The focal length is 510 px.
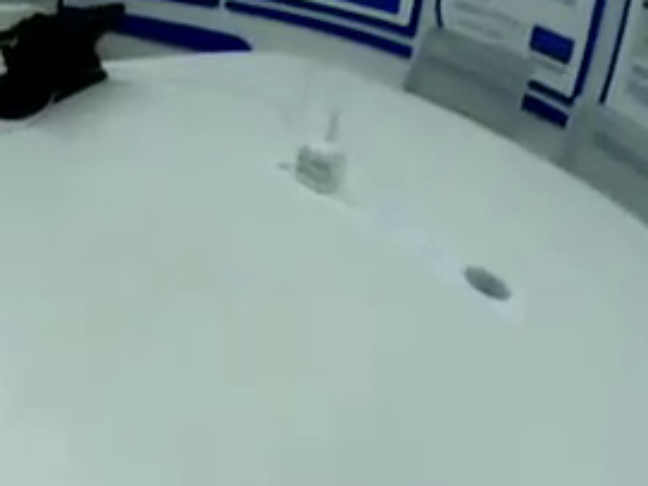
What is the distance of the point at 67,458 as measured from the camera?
0.540 feet

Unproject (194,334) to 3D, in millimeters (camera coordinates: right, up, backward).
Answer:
(-66, -47, -247)

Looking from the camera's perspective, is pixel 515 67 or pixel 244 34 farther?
pixel 244 34

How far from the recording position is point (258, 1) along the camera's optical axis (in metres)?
2.525

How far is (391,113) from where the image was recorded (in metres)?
0.783

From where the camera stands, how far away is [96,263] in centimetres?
27.8

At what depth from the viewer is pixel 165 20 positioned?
3011 millimetres

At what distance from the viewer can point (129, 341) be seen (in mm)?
231

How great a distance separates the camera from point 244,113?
0.599m

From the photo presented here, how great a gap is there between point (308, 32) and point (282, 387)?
246.4cm

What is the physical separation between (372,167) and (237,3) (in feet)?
8.227

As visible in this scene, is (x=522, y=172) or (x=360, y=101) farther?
(x=360, y=101)

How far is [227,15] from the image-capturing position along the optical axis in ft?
8.847

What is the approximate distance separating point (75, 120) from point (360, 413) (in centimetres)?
44.2

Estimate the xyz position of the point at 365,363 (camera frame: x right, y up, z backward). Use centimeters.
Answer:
(2.3, -6.3, -26.2)

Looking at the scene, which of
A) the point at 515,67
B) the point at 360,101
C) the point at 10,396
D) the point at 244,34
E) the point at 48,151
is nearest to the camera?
the point at 10,396

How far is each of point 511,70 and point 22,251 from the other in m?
1.799

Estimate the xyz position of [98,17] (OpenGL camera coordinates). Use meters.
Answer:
(-0.268, 0.306, -0.560)

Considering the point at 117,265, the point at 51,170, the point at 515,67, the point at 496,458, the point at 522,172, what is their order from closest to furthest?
the point at 496,458, the point at 117,265, the point at 51,170, the point at 522,172, the point at 515,67

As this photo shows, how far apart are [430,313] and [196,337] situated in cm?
15.4

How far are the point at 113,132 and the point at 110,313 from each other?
0.955ft

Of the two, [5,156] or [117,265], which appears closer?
[117,265]

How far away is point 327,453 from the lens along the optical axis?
0.671 ft
